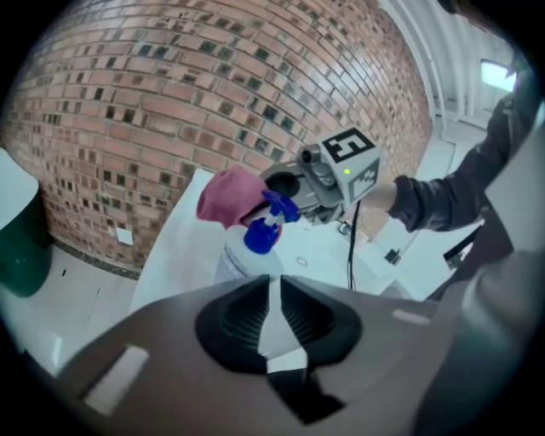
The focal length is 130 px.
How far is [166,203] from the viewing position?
1.432 feet

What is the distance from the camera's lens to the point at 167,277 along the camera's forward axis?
13.3cm

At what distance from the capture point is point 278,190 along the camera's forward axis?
19.8cm

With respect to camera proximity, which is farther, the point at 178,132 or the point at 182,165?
the point at 182,165

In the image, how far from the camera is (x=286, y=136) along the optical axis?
459mm

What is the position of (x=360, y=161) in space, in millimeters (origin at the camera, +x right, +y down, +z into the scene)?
(92, -57, 115)

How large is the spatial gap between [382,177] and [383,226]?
2.750 ft

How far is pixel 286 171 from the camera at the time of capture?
7.24 inches

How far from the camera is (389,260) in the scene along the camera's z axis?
3.181ft

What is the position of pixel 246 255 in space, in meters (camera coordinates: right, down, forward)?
(-0.026, 0.039, 0.120)

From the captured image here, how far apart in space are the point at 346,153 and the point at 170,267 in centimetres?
27.4

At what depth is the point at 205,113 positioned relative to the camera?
328 millimetres

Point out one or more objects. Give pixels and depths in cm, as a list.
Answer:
- soap dispenser (249, 256): 12.0 cm

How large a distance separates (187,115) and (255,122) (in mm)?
234

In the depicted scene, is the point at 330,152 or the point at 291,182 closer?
the point at 330,152

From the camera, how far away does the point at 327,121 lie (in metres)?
0.464

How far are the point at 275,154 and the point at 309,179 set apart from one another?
379 millimetres
